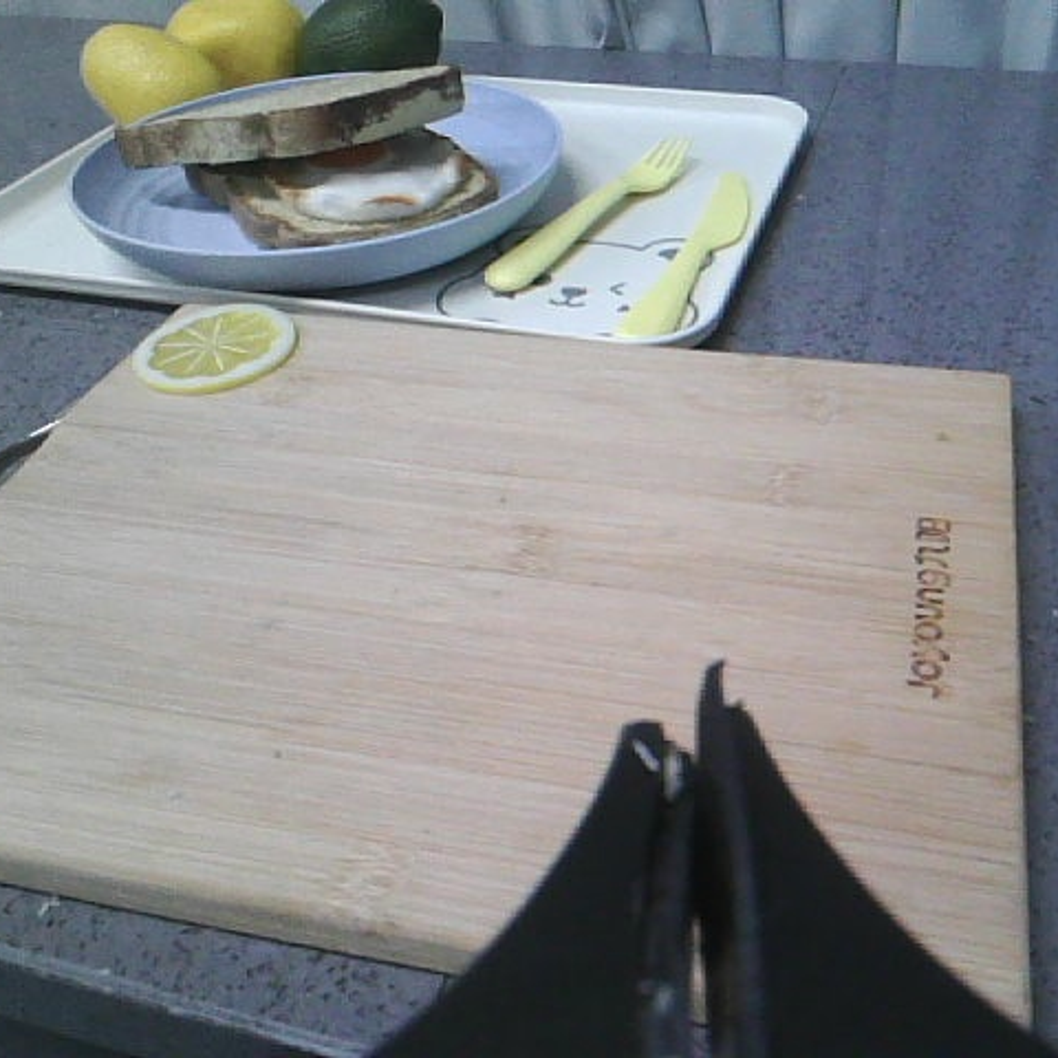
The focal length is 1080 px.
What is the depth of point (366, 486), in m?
0.349
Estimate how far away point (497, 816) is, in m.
0.255
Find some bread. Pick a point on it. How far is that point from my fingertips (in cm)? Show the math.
Where the fingertips would meet: pixel (697, 801), depth ≈ 11.7 cm
Bread: pixel (292, 120), depth ≈ 44.2 cm
Ahead = object depth − fingertip depth = 44.2 − 11.7 = 32.5 cm
Right of the fingertips ≈ -15.6 cm
Down from the fingertips ≈ -18.7 cm
Straight-line distance = √(ahead² + right² + down²) = √(32.5² + (-15.6)² + (-18.7)²) = 40.6 cm
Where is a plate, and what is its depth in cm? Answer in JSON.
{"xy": [144, 214], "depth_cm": 50.8}
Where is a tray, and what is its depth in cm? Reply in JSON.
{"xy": [31, 241], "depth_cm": 52.2}
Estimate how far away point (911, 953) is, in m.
0.071
